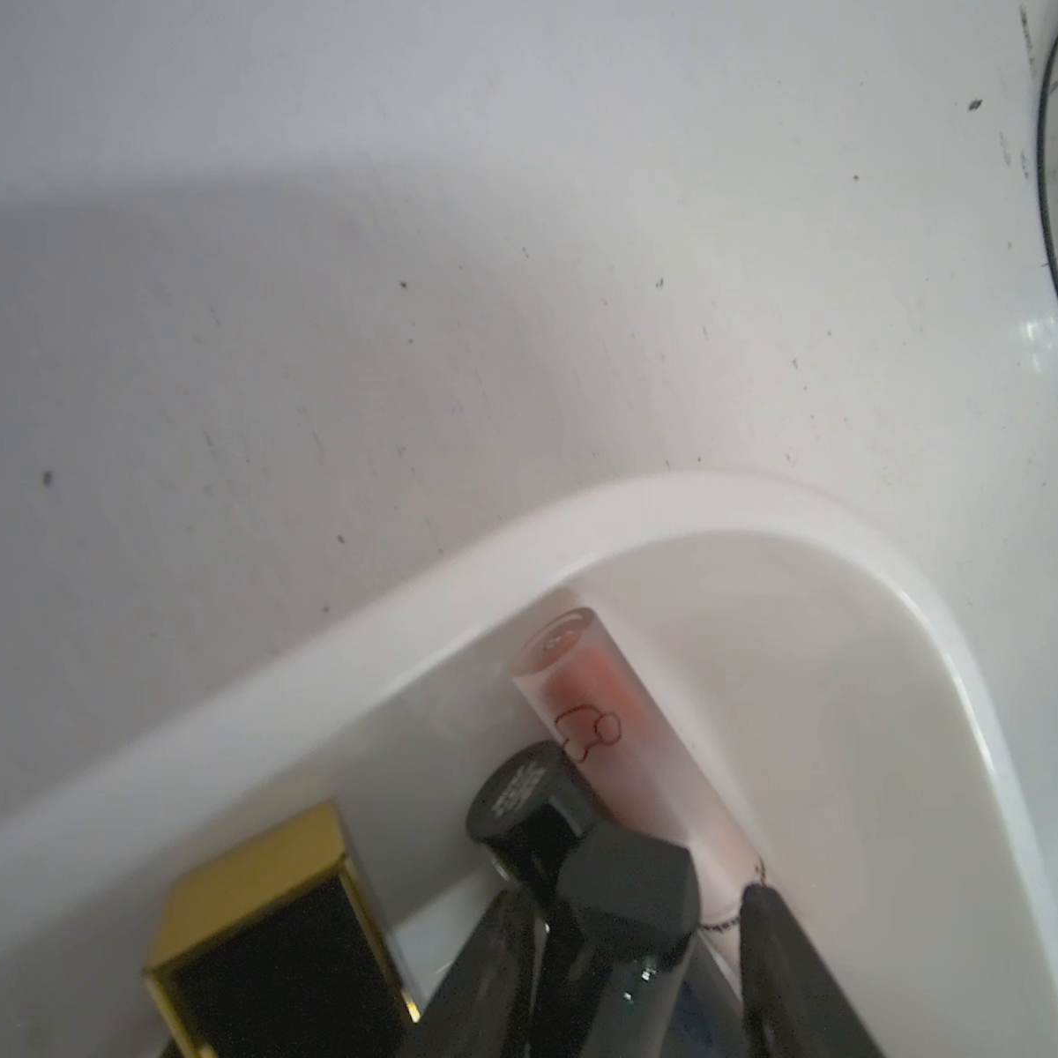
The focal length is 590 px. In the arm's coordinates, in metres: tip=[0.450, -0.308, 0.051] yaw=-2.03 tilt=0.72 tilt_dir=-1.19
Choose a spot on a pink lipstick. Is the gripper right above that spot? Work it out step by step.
Pink lipstick: at (590, 724)
Going straight down, the gripper lands at: (610, 904)
Gap right in the picture ≈ 0.000 m
Gap up in the picture ≈ 0.025 m
Picture right, in the arm's axes = (cos(yaw), sin(yaw)) = (cos(-2.03), sin(-2.03)) = (-0.443, -0.896)
Picture up, in the arm's axes = (-sin(yaw), cos(yaw)) = (0.896, -0.443)
Move = gap right · picture right + gap up · picture up = 0.000 · (-0.443, -0.896) + 0.025 · (0.896, -0.443) = (0.022, -0.011) m
Target = tip + move = (0.450, -0.308) + (0.022, -0.011) = (0.472, -0.319) m
Length of the move = √(0.022² + (-0.011)²) = 0.025 m
Lined up (within 0.02 m)? 0.025 ≥ 0.02, so no
